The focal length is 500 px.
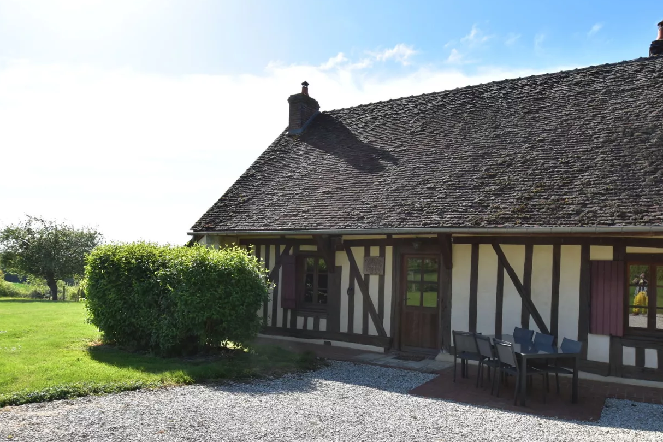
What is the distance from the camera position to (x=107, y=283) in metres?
9.19

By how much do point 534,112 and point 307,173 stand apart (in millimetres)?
5339

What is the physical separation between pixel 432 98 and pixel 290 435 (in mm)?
10211

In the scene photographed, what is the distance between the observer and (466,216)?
8513mm

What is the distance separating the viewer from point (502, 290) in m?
8.40

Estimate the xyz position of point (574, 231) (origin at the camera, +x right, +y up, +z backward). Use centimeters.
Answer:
(360, -15, -730)

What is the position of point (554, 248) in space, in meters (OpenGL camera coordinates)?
(3.61, -0.44, -7.99)

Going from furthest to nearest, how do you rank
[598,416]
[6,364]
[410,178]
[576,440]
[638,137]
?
[410,178]
[638,137]
[6,364]
[598,416]
[576,440]

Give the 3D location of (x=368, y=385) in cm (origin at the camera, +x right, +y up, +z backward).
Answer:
(53, -234, -700)

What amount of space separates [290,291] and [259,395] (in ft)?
15.0

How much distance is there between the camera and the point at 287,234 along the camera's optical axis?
1048 centimetres

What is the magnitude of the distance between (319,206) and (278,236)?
4.12 ft

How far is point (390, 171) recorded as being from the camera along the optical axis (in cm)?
1096

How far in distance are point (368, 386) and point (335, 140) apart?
785cm

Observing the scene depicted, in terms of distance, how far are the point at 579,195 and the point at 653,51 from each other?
5.20 meters

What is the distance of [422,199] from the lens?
948 cm

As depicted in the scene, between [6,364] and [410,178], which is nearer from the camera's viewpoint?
[6,364]

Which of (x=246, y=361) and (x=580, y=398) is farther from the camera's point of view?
(x=246, y=361)

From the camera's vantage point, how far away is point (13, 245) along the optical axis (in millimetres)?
31125

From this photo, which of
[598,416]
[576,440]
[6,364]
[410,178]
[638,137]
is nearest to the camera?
[576,440]

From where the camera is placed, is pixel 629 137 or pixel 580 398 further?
pixel 629 137

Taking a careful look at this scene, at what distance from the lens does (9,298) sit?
28129mm

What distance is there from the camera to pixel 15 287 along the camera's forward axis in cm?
3488
